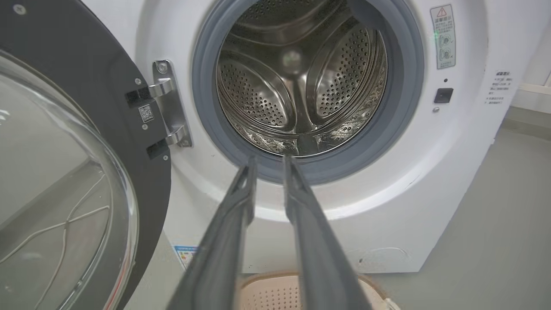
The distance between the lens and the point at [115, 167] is 185 mm.
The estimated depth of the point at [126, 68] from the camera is 245 mm.
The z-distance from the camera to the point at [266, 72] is 669 mm.
